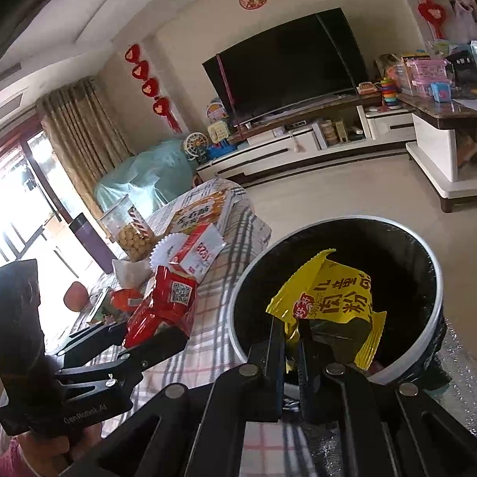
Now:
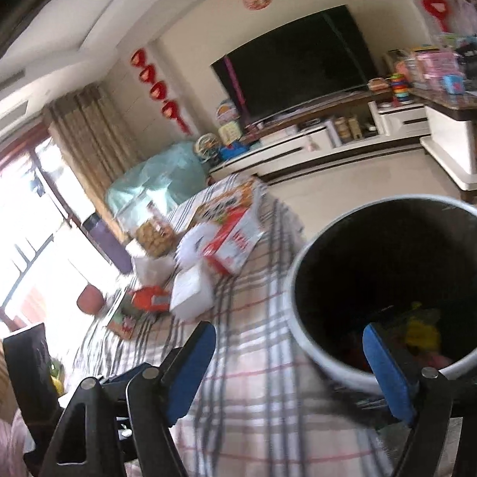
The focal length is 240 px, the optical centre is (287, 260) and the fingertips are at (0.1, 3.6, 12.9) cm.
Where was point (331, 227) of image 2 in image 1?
[279, 244]
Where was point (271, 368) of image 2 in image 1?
[215, 366]
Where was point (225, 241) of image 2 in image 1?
[189, 252]
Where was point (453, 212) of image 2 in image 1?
[396, 234]
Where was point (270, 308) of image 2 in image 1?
[220, 315]
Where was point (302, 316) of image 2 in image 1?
[237, 326]
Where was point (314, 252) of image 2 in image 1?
[262, 267]
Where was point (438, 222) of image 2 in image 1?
[383, 242]
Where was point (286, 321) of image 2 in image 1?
[227, 329]
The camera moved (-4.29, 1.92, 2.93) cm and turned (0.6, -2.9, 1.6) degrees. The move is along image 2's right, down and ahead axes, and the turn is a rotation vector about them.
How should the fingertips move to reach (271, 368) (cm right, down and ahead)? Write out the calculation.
Same point in image 1: (215, 366)
Lens distortion: too large to triangulate
Estimated depth ≈ 18.2 cm
Right of the camera ≈ -1.3 cm
Down from the camera ≈ 8.8 cm
From the fingertips = (right, down, depth) − fingertips = (-1.3, 8.8, 18.2) − (0.1, 3.6, 12.9) = (-1.4, 5.2, 5.3) cm
If I closed now, would that point be between the fingertips? no
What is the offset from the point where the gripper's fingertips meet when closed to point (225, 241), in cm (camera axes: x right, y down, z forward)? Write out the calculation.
Same point in image 1: (189, 252)
Lens distortion: too large to triangulate
Estimated depth ≈ 28.4 cm
Right of the camera ≈ -7.5 cm
Down from the camera ≈ -2.4 cm
From the fingertips = (right, down, depth) − fingertips = (-7.5, -2.4, 28.4) − (0.1, 3.6, 12.9) = (-7.6, -6.0, 15.5) cm
If I closed now, would that point be between the fingertips? no
